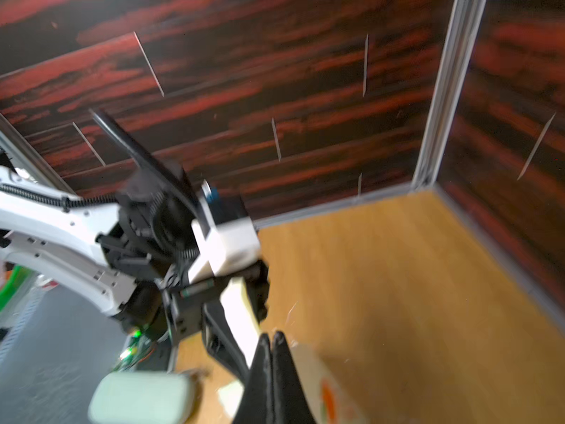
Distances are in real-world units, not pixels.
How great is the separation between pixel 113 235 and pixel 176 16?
0.409m

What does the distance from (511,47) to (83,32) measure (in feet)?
2.581

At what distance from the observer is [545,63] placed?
15.21 inches

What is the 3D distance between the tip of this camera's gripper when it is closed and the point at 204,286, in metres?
0.133

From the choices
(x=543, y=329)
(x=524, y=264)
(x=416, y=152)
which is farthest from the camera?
(x=416, y=152)

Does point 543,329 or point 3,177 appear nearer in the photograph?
point 3,177

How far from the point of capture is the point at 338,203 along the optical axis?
775 mm

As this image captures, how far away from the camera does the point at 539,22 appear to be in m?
0.384

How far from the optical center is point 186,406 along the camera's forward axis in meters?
0.408

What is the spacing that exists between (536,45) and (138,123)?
2.510 feet

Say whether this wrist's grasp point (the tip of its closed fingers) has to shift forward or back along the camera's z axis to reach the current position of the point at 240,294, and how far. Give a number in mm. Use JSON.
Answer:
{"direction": "forward", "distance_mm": 109}

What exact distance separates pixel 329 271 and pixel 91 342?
0.596 m

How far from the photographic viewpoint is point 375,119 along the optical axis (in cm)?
62.8

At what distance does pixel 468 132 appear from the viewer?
570 mm

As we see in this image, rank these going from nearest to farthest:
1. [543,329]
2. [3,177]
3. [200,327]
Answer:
[200,327], [3,177], [543,329]

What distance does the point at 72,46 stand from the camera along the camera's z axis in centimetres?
44.2

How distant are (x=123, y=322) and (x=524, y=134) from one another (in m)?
0.797

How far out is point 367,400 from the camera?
0.401m

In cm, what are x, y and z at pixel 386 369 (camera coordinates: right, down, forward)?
(17.9, 25.6, 42.6)

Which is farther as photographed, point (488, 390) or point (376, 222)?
point (376, 222)

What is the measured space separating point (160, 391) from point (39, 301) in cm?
56.2

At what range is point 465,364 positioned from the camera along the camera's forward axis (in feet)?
1.354

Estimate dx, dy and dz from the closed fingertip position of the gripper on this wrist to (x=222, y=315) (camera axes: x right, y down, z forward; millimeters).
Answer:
(-44, 32, 103)

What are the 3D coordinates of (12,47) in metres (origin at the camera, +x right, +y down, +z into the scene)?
(-0.525, -0.299, 0.429)

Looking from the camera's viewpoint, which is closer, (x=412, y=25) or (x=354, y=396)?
(x=354, y=396)

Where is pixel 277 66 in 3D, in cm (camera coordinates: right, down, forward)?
(-1.1, -29.9, 51.8)

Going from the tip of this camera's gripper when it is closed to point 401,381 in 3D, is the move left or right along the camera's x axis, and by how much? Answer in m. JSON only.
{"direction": "right", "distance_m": 0.203}
